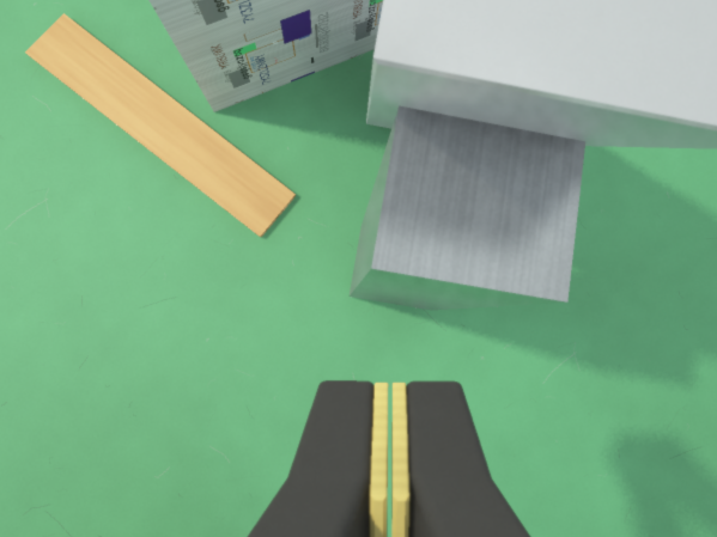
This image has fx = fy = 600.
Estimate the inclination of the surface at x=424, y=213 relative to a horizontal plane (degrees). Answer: ~0 deg
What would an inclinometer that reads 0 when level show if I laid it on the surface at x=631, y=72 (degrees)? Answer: ~17 deg
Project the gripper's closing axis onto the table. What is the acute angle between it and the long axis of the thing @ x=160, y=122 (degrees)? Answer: ~37 deg
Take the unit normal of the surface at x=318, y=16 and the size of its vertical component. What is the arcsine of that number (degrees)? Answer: ~0 deg
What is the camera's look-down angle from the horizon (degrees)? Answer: ~85 deg
